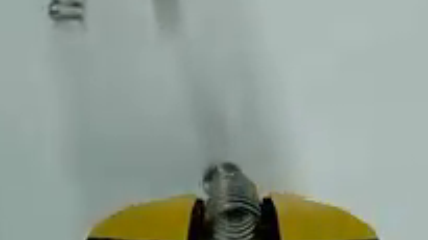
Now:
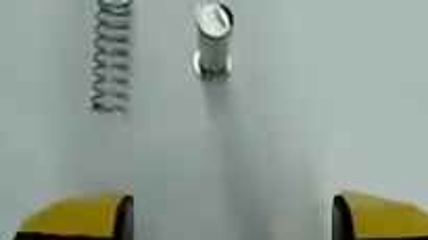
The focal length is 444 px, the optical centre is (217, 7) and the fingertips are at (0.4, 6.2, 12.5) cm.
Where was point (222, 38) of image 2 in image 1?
out of view
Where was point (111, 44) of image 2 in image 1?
out of view
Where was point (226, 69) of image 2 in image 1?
out of view
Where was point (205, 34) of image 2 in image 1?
out of view
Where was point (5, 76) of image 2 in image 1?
out of view
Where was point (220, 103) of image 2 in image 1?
[168, 10]
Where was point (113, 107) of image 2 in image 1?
[69, 15]
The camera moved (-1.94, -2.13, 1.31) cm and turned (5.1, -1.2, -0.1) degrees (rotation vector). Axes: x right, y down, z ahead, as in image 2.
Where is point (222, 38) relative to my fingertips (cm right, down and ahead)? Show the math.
In image 1: out of view, so can't triangulate
Estimated depth ~ 14.3 cm
Right of the camera = (x - centre x) * depth / focal length = (222 - 217) * 14.3 / 444 = 0.2 cm
Down from the camera = (y - centre y) * depth / focal length = (38 - 7) * 14.3 / 444 = 1.0 cm
From the fingertips = (right, down, depth) - fingertips = (0.2, 1.0, 14.3) - (0.4, 6.2, 12.5) = (-0.2, -5.2, 1.8) cm
Would the fingertips close on that exact spot? no
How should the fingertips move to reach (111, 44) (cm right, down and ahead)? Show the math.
In image 1: out of view, so can't triangulate
Estimated depth ~ 19.4 cm
Right of the camera = (x - centre x) * depth / focal length = (111 - 217) * 19.4 / 444 = -4.6 cm
Down from the camera = (y - centre y) * depth / focal length = (44 - 7) * 19.4 / 444 = 1.6 cm
From the fingertips = (right, down, depth) - fingertips = (-4.6, 1.6, 19.4) - (0.4, 6.2, 12.5) = (-5.0, -4.6, 6.9) cm
Would the fingertips close on that exact spot? no
